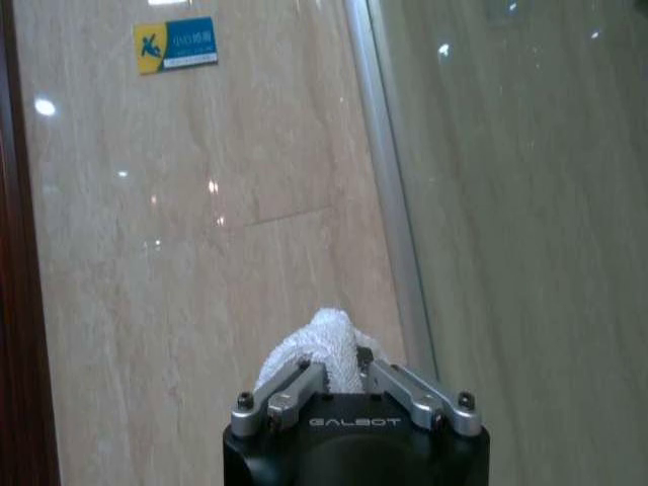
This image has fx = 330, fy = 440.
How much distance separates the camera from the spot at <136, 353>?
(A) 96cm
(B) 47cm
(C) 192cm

B

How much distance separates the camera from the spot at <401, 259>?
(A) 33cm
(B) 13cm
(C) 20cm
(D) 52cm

D

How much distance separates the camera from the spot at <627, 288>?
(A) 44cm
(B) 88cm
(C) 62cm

C

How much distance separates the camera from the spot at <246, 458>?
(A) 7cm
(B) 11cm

B

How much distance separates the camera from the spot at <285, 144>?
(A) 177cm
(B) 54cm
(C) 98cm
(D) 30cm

B

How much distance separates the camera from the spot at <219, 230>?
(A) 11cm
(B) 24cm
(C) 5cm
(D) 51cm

D

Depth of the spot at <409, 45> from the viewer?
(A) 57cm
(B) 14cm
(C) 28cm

A

